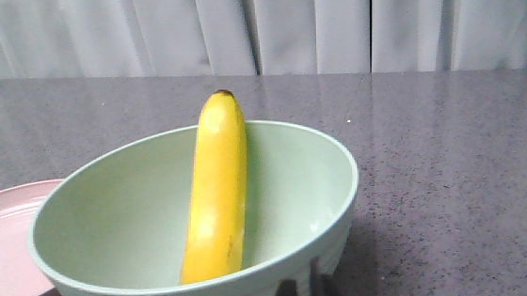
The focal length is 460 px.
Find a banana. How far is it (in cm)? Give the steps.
Location: (217, 193)
Opposite edges: (192, 186), (246, 192)
Apparent size = √((246 - 192)² + (192 - 186)²) = 54 px
Actual size ≈ 3.9 cm
Distance = focal length · actual size / apparent size = 460 · 3.9 / 54 = 33.2 cm
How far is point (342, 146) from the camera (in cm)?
31.5
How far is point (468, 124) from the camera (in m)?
0.558
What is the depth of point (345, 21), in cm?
74.0
